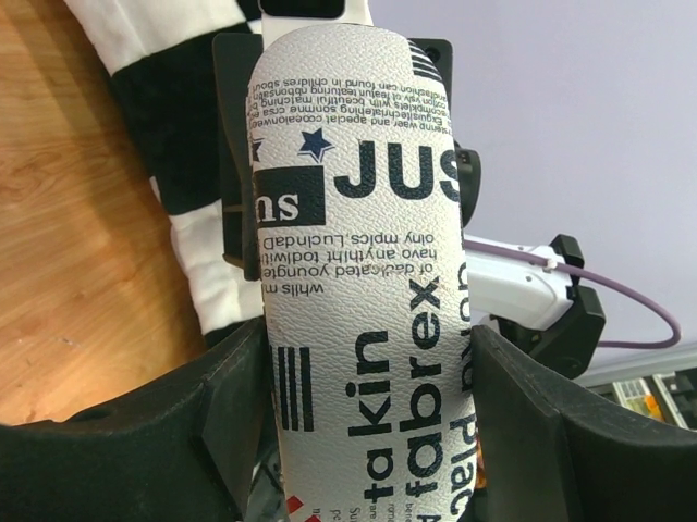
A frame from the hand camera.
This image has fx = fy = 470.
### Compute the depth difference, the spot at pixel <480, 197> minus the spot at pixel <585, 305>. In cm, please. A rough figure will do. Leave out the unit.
40

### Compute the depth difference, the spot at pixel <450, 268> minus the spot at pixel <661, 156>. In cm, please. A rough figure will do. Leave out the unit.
-56

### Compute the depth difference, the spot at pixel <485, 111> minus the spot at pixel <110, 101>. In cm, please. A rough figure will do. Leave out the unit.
19

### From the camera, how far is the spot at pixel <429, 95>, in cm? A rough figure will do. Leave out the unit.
14

